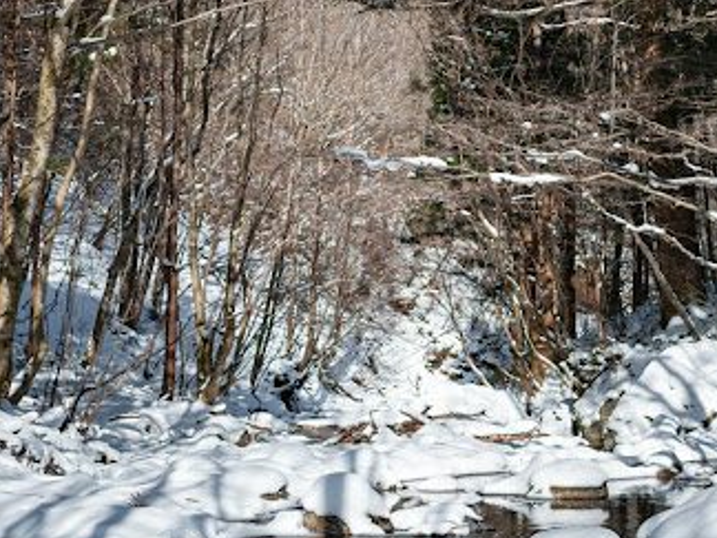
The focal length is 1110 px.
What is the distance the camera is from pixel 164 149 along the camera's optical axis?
46.9 ft

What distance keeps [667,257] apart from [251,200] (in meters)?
6.61

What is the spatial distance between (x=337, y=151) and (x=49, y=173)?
3.55 m

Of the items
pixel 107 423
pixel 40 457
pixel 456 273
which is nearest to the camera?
pixel 40 457

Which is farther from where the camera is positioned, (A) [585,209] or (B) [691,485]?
(A) [585,209]

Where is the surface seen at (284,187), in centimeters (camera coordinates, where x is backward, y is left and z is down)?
(-1783, 117, -131)

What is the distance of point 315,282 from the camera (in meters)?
19.1

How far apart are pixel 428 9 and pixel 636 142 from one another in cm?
449

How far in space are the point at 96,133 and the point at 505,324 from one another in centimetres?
749

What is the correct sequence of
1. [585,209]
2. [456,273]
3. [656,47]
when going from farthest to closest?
[456,273], [585,209], [656,47]

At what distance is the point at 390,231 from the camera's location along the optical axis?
24.1 meters

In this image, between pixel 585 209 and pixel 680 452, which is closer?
pixel 680 452

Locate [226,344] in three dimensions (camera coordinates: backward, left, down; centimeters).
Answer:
(-1561, 182, 105)

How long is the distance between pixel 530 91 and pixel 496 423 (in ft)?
18.5

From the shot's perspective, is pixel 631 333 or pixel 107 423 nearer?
pixel 107 423

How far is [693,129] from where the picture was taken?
14222mm

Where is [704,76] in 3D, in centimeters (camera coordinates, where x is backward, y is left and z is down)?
(-1482, -474, -264)

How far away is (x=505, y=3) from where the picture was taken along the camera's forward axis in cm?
1625

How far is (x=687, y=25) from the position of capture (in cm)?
1219

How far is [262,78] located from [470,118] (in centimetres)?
305

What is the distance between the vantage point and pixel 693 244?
18660 millimetres

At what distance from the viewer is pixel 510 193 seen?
17213mm

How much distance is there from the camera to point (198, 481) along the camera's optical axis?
1018cm
